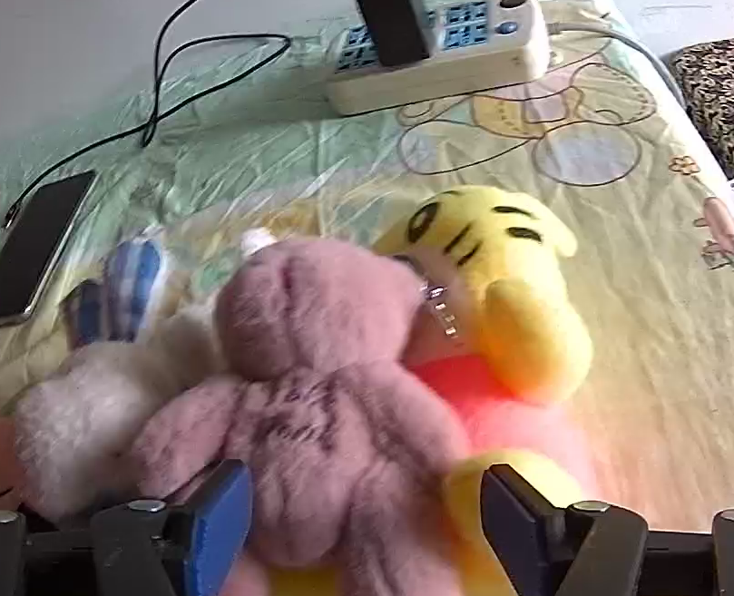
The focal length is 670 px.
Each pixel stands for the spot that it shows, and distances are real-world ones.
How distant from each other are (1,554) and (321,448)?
0.305 ft

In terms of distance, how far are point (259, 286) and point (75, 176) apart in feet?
1.49

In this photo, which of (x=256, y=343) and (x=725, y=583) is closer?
(x=725, y=583)

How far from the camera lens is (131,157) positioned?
55.6 cm

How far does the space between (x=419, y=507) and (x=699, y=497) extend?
0.15 metres

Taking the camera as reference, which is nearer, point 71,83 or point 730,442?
point 730,442

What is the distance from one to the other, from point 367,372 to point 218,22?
542mm

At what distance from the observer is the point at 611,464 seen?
0.841 ft

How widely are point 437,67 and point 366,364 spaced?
0.33 meters

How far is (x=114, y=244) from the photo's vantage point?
18.58 inches

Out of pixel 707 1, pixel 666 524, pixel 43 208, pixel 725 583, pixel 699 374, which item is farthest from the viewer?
pixel 707 1

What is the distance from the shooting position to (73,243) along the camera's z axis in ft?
1.61

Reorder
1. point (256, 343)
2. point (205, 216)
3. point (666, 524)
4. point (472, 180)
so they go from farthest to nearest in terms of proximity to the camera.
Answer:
point (205, 216) → point (472, 180) → point (666, 524) → point (256, 343)

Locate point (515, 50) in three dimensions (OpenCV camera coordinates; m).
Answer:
(0.102, -0.170, 0.436)

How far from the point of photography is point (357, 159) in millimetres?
446

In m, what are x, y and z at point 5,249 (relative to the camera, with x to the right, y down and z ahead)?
(-0.300, -0.042, 0.508)

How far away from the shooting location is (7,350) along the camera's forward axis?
426 mm

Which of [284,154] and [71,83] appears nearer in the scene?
[284,154]

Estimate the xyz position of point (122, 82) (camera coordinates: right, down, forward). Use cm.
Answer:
(-24.8, -22.0, 63.4)

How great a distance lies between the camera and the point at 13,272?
479 millimetres

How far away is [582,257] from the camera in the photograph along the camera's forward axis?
334 millimetres

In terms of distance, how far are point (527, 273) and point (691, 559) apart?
0.460 feet

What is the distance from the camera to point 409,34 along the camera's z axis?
17.02 inches
